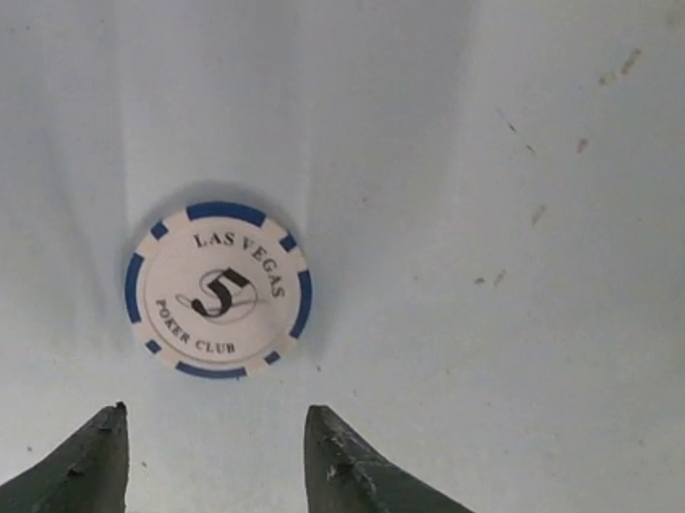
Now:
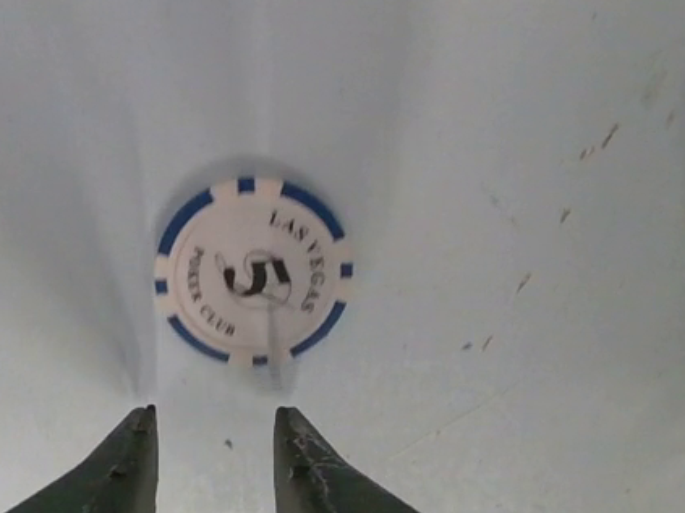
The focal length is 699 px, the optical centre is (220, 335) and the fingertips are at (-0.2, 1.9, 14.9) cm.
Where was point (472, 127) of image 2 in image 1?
[490, 49]
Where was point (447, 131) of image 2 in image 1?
[465, 53]
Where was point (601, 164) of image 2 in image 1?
[621, 92]
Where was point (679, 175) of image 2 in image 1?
out of view
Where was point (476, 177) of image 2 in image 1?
[494, 102]
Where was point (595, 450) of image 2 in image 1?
[608, 398]
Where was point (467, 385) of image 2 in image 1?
[477, 324]
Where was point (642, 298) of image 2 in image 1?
[659, 236]
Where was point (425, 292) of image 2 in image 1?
[437, 222]
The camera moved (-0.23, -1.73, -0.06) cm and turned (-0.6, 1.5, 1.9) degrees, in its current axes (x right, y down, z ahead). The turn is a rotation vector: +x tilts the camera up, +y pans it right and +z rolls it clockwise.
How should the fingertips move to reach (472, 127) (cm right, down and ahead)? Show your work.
Same point in image 1: (490, 49)
Lens distortion: small
Without the rotation = (490, 49) rotated by (0.6, -1.5, -1.9) degrees = (461, 35)
Parallax in y = 35 − 127 = -92 px
Pixels from centre = 35 − 335 = -300 px
Depth = (focal length × move down − pixels from centre × move ahead) ÷ parallax = (699 × (-1.73) − (-300) × (-0.06)) ÷ (-92) = (-1209.27 − 18) ÷ (-92) = -1227.27 ÷ (-92) = 13.3 cm
Right of the camera = (x − centre x) × depth ÷ focal length = (472 − 220) × 13.3 ÷ 699 = 4.8 cm
Down from the camera = (y − centre y) × depth ÷ focal length = (127 − 335) × 13.3 ÷ 699 = -4.0 cm
From the fingertips = (right, down, depth) − fingertips = (4.8, -4.0, 13.3) − (-0.2, 1.9, 14.9) = (5.0, -5.9, -1.6) cm
Would the fingertips close on that exact spot? no
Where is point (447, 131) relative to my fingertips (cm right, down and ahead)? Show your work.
Same point in image 1: (465, 53)
Lens distortion: small
Without the rotation = (465, 53) rotated by (0.6, -1.5, -1.9) degrees = (436, 39)
Parallax in y = 39 − 131 = -92 px
Pixels from centre = 39 − 335 = -296 px
Depth = (focal length × move down − pixels from centre × move ahead) ÷ parallax = (699 × (-1.73) − (-296) × (-0.06)) ÷ (-92) = (-1209.27 − 17.76) ÷ (-92) = -1227.03 ÷ (-92) = 13.3 cm
Right of the camera = (x − centre x) × depth ÷ focal length = (447 − 220) × 13.3 ÷ 699 = 4.3 cm
Down from the camera = (y − centre y) × depth ÷ focal length = (131 − 335) × 13.3 ÷ 699 = -3.9 cm
From the fingertips = (right, down, depth) − fingertips = (4.3, -3.9, 13.3) − (-0.2, 1.9, 14.9) = (4.5, -5.8, -1.6) cm
Would the fingertips close on that exact spot? no
